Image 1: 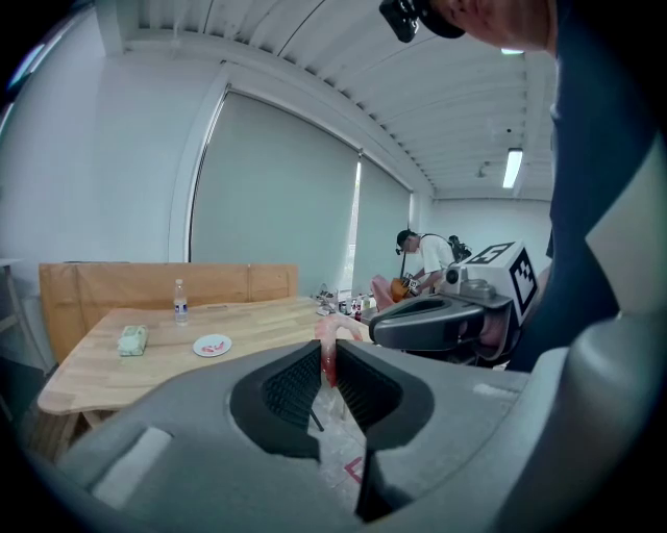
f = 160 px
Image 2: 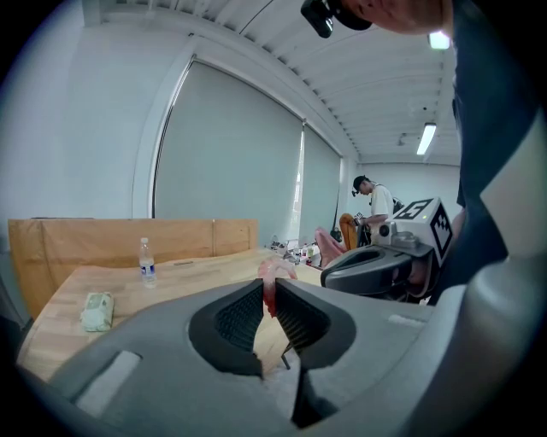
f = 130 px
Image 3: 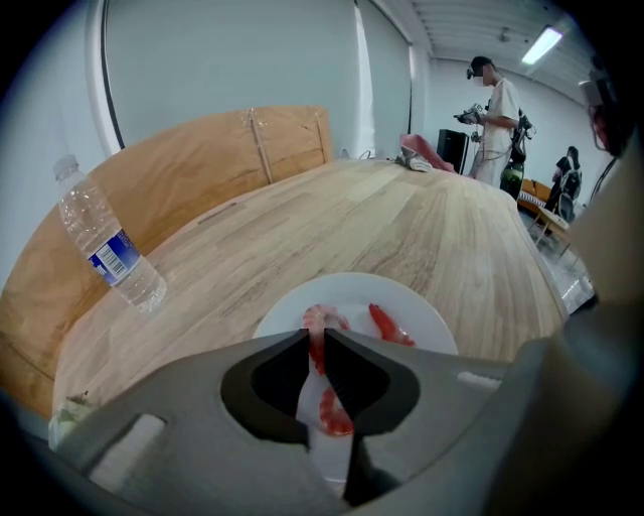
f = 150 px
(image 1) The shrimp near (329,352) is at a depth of 10 centimeters.
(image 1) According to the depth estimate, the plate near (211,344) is 51 centimeters from the camera.
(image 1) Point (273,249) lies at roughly 146 centimeters from the camera.
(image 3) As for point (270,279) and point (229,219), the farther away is point (229,219).
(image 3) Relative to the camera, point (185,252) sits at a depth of 24 centimeters.
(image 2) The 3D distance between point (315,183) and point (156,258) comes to 247 centimeters.
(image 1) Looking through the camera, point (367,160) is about 217 centimeters away.
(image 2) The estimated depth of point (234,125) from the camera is 117 centimeters.
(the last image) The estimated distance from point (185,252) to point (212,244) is 7 centimeters.
